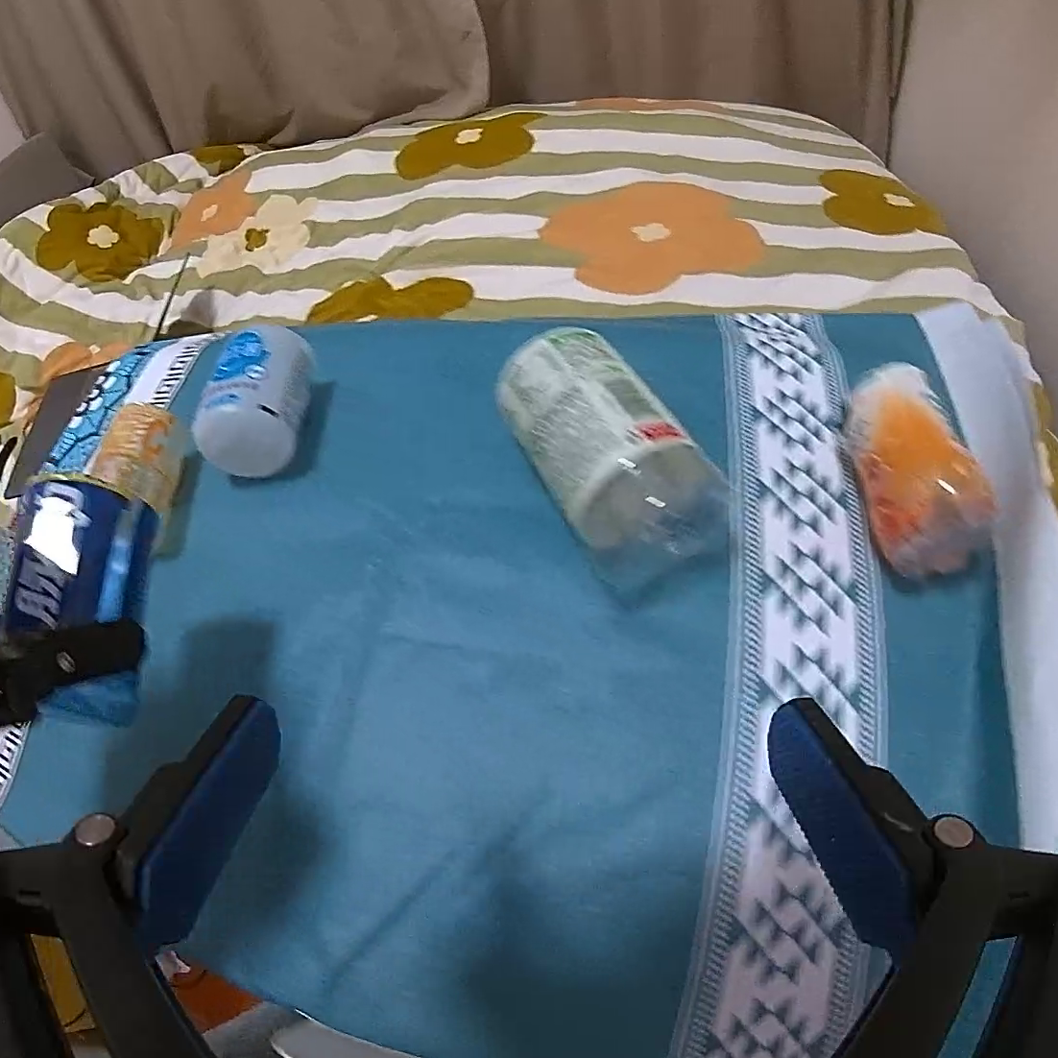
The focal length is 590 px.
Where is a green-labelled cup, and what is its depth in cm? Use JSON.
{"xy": [604, 450], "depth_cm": 22.3}
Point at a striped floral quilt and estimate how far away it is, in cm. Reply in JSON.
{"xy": [517, 210], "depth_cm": 76.2}
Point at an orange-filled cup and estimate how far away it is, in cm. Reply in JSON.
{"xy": [916, 484], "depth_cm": 20.4}
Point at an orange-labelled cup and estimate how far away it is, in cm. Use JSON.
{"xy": [138, 450], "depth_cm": 29.1}
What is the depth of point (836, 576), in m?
0.241
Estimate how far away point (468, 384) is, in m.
0.336
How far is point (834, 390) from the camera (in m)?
0.295
